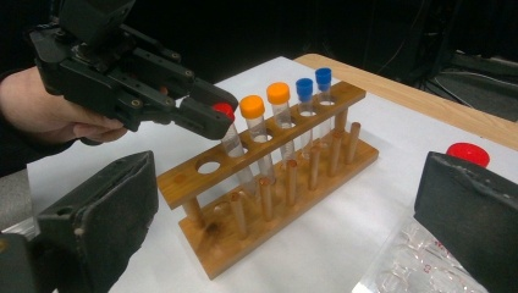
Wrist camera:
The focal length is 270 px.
Q1. Calculate the distance from the orange cap at pixel (251, 105) to the red cap at pixel (464, 150). (Unit: millimeters) Reply in plain English.
A1. The distance from the orange cap at pixel (251, 105) to the red cap at pixel (464, 150) is 150mm.

Q2. The orange cap at pixel (251, 105): how wide? (Unit: millimeters) Reply in plain English.
A2. The real-world width of the orange cap at pixel (251, 105) is close to 20mm.

Q3. the depth at the orange cap at pixel (251, 105)? (Unit: millimeters) Reply in plain English.
A3. The camera sees the orange cap at pixel (251, 105) at a depth of 224mm.

